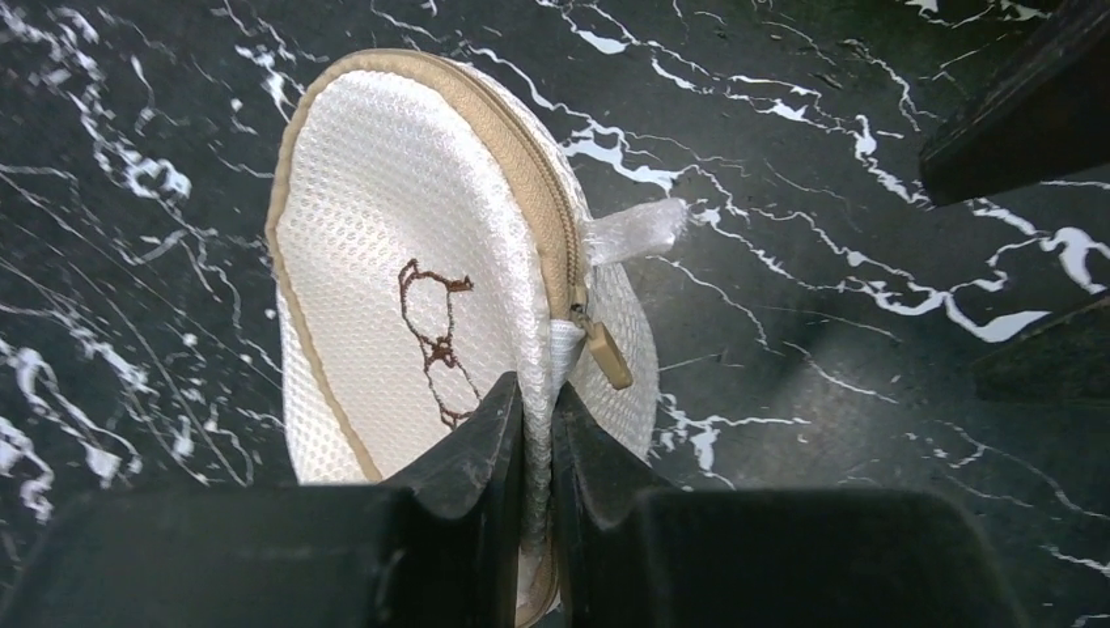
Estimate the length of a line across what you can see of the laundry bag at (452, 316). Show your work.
Physical span ≈ 14.7 cm
Opposite edges: (271, 198), (648, 445)
Apparent span = √((648 − 271)² + (445 − 198)²) = 451 px
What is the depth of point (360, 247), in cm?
17.0
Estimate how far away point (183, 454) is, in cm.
29.4
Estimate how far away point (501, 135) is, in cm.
11.9
